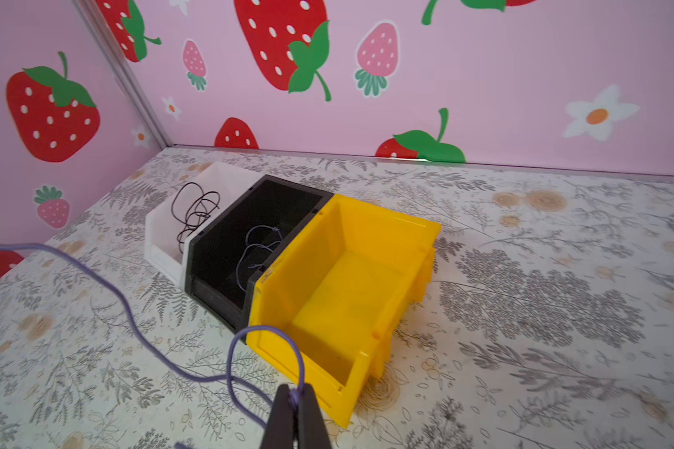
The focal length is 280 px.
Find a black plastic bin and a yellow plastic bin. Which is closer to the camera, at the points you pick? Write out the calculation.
Black plastic bin: pixel (277, 203), depth ~ 40.9 cm
Yellow plastic bin: pixel (338, 287), depth ~ 33.4 cm
Compare the depths: 33.4 < 40.9
Answer: yellow plastic bin
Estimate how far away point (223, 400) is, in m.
0.284
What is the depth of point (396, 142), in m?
0.497
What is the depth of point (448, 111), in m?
0.423
